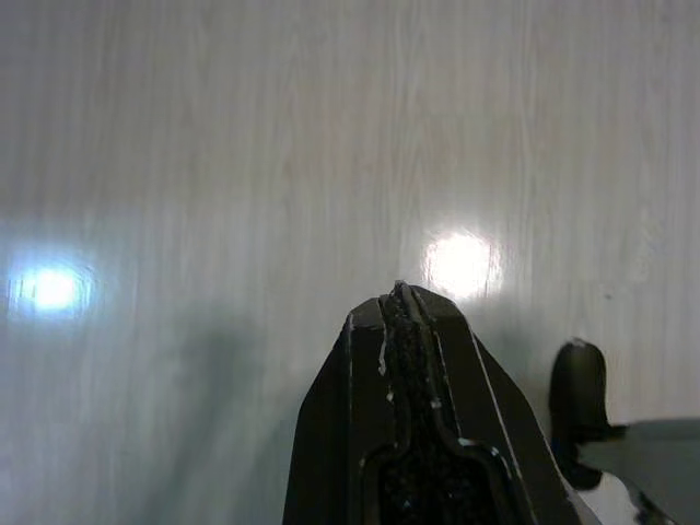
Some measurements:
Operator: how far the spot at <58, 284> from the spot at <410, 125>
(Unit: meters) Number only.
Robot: 0.506
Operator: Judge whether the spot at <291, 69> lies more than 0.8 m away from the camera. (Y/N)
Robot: N
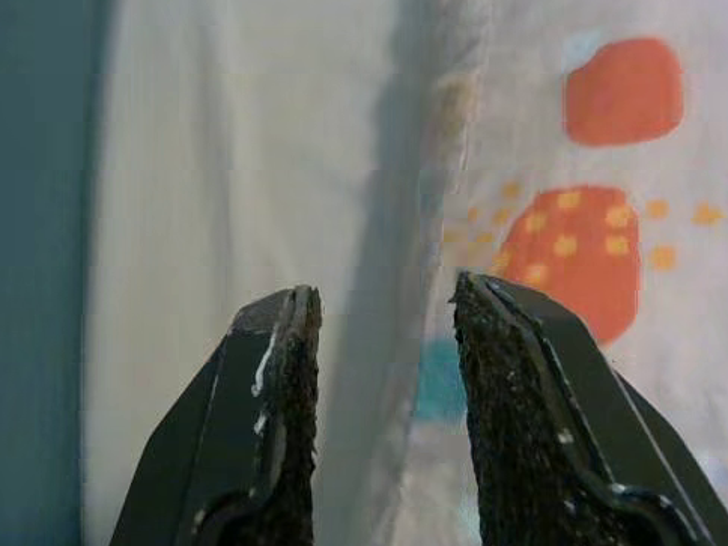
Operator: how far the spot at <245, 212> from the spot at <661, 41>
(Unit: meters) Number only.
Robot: 0.301
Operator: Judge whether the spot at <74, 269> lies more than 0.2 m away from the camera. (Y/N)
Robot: Y
